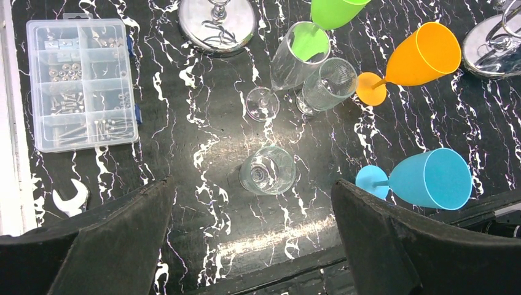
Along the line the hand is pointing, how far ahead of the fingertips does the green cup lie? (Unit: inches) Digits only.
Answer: 13.3
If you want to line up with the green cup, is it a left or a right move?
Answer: right
